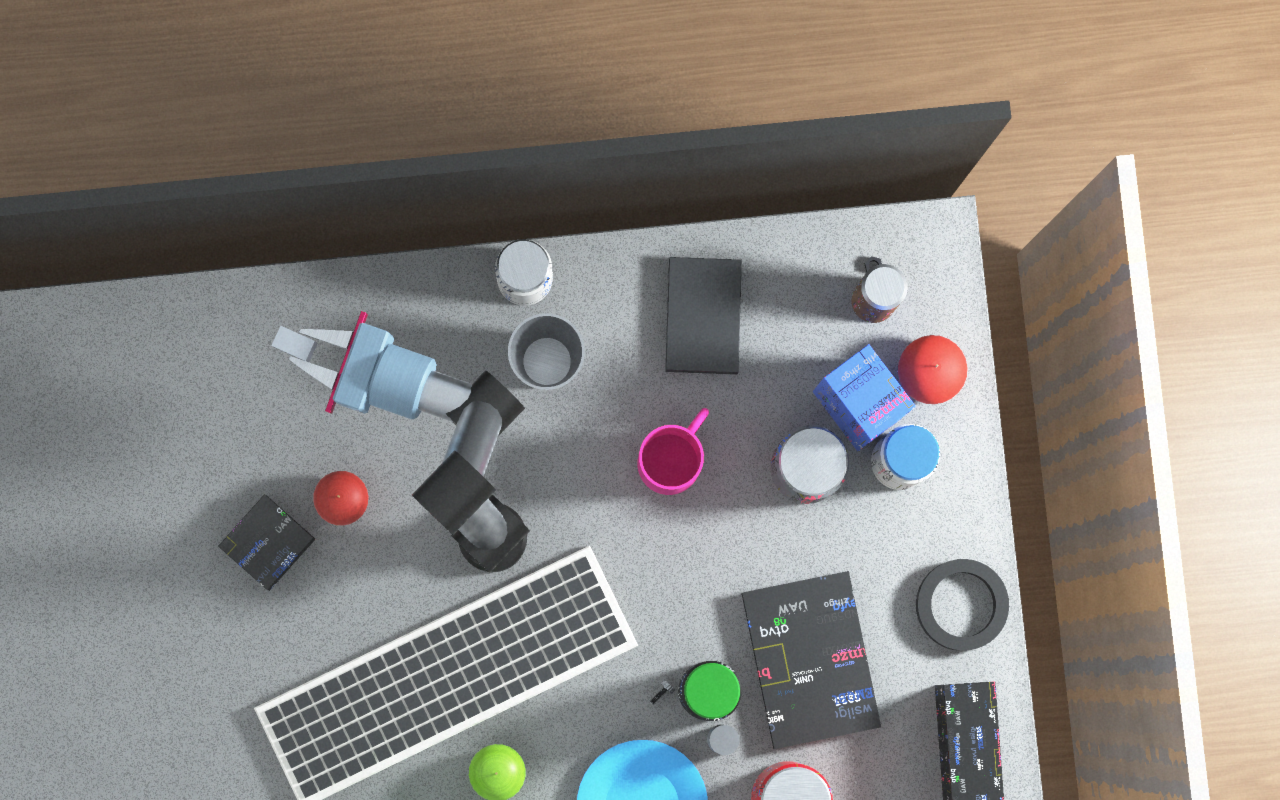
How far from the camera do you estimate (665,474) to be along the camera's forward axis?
3.65 metres

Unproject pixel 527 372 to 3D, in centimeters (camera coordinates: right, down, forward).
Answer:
(-13.3, -3.2, 366.3)

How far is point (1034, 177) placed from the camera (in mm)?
4390

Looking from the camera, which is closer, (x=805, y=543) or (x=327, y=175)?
(x=327, y=175)

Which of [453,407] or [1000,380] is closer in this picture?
[453,407]

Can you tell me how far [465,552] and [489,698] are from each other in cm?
17.2

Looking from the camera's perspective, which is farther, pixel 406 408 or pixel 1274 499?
pixel 1274 499

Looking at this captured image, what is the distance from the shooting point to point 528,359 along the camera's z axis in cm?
366.4

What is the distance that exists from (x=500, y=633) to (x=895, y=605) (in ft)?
1.53

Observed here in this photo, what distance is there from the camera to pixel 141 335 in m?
3.66

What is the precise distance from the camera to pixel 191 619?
3.63m

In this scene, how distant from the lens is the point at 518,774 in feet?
11.72

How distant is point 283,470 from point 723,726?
59.9 centimetres

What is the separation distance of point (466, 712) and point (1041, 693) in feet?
3.42

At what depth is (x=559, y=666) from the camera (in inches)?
142.45

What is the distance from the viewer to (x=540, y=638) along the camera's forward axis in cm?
362.1

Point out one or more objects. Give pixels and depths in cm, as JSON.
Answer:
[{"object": "box", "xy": [266, 542], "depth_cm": 361.2}]

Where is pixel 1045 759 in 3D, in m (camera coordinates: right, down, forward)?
(0.564, 0.500, 4.313)
